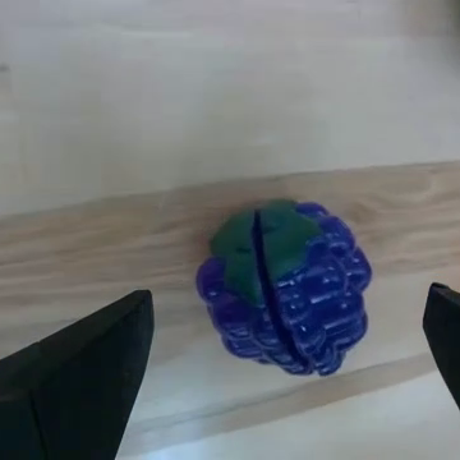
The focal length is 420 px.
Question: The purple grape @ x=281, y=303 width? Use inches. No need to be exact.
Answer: 2 inches

